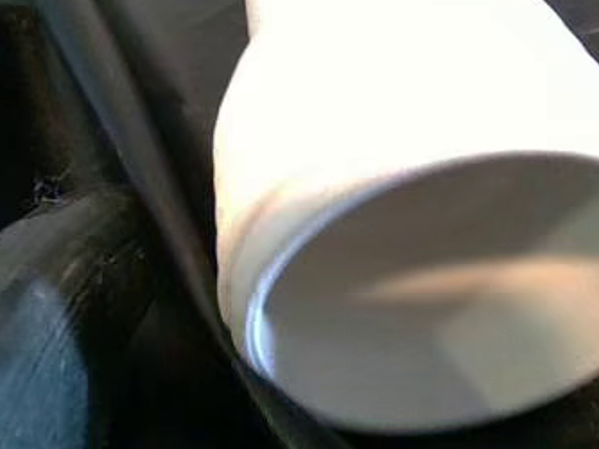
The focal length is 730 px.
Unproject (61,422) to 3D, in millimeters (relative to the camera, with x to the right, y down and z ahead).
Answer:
(-22, 18, 70)

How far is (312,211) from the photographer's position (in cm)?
6.2

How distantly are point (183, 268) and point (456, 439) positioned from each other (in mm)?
39

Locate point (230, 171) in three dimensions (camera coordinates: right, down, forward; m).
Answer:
(-0.007, -0.005, 0.071)

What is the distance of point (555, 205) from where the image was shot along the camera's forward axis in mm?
78

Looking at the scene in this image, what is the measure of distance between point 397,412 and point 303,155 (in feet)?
0.119

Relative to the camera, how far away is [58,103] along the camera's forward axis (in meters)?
0.121

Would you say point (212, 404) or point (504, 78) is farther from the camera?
point (212, 404)

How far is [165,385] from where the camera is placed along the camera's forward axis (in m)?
0.093

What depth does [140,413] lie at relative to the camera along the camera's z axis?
0.300ft

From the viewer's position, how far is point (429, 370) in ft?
0.279

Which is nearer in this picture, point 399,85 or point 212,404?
point 399,85

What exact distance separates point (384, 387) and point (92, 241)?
36mm

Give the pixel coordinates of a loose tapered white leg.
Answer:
(443,205)

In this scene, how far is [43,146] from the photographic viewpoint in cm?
11.8

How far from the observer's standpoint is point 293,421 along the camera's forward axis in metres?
0.081

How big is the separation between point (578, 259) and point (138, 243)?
5.0cm

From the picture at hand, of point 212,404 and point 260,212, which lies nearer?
point 260,212
